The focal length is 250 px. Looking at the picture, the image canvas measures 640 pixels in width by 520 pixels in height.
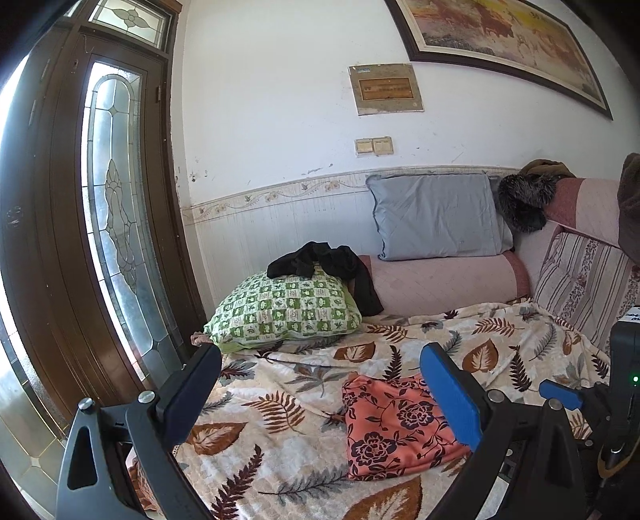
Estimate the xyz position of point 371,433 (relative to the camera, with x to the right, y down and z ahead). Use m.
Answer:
(0.096, 0.293, 0.380)

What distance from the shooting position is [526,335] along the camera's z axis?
0.576 meters

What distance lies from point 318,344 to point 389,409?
0.395 metres

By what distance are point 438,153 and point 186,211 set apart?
133.1cm

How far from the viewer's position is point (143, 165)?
868 millimetres

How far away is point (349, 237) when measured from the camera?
1.132 meters

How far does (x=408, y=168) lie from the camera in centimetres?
100.1

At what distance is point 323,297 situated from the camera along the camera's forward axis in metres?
0.807

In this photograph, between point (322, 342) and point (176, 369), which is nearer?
point (322, 342)

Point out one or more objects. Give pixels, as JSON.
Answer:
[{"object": "wooden glass door", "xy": [112, 239]}]

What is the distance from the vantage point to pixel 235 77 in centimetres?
96.0

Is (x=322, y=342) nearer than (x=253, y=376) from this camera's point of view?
No

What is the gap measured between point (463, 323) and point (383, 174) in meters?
0.701

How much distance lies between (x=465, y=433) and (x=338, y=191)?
1.113 m

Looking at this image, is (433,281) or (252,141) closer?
(433,281)

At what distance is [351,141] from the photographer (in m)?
1.009

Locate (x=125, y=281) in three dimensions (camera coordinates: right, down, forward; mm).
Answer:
(-812, 28, 797)

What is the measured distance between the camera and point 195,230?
126.3cm
